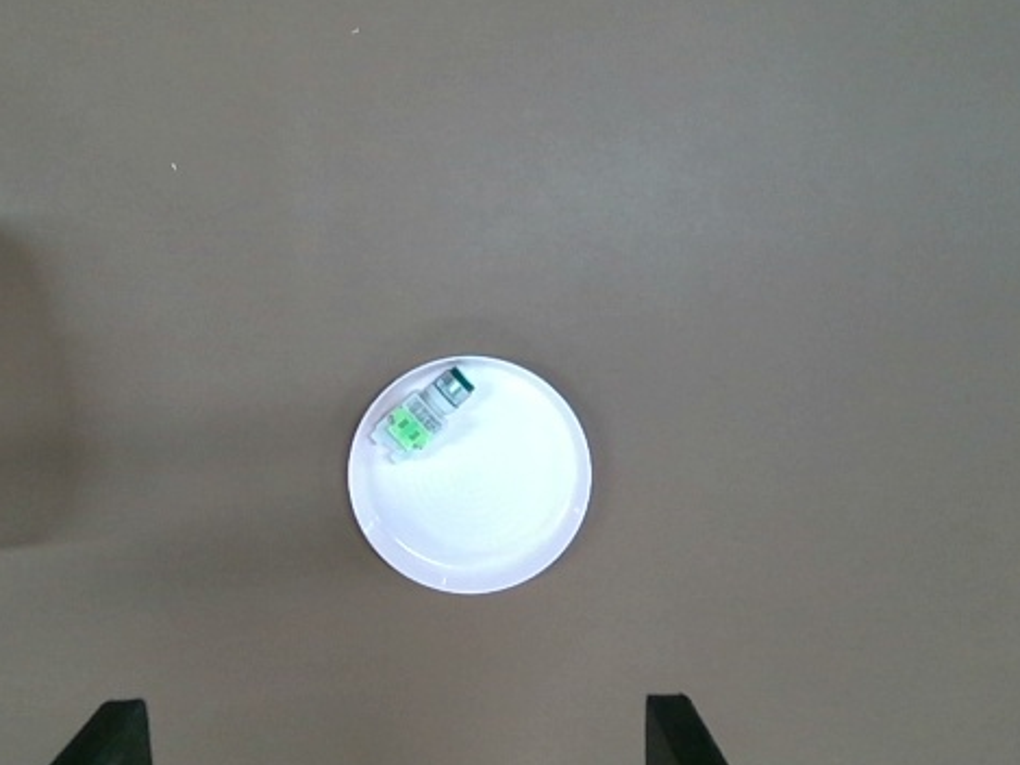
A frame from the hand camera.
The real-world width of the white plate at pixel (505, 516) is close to 18 cm.
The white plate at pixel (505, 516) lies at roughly 66 cm from the camera.
